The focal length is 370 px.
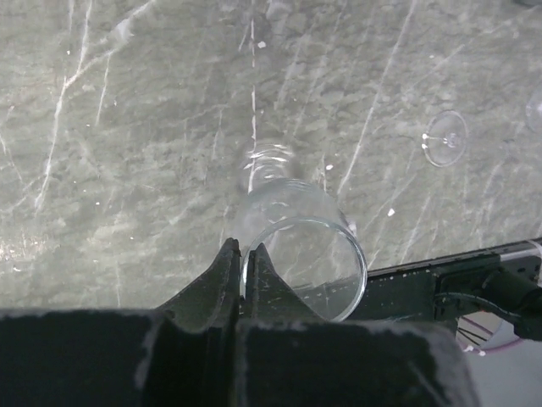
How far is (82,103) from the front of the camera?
301 millimetres

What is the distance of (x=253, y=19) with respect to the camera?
333 mm

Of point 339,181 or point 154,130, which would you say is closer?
point 154,130

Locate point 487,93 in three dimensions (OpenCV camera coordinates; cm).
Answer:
(26.7, -13.6, 45.4)

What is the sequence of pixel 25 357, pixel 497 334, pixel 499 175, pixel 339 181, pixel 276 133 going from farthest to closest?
pixel 497 334 → pixel 499 175 → pixel 339 181 → pixel 276 133 → pixel 25 357

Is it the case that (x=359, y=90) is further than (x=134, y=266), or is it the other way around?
(x=359, y=90)

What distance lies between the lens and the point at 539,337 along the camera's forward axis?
17.05 inches

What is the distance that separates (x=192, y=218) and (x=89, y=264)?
0.104 meters

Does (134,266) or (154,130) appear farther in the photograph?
(134,266)

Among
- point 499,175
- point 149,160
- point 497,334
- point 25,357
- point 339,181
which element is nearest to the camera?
point 25,357

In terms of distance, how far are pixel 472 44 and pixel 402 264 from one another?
0.913 feet

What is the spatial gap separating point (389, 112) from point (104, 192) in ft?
1.008

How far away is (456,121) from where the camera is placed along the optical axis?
0.447 metres

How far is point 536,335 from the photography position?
0.435 m

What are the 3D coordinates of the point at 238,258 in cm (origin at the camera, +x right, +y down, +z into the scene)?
(-1.1, 1.8, 12.0)

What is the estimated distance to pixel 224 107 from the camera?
0.343 metres

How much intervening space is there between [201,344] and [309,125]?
1.155 ft

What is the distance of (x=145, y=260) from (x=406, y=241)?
1.037ft

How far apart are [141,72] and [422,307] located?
1.474 ft

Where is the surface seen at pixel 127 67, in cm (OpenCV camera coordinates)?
(-12.1, -11.5, 30.6)

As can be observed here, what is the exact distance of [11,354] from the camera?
3.1 centimetres

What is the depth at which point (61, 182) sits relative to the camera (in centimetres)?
30.9

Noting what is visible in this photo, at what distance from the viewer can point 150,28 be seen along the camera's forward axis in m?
0.305
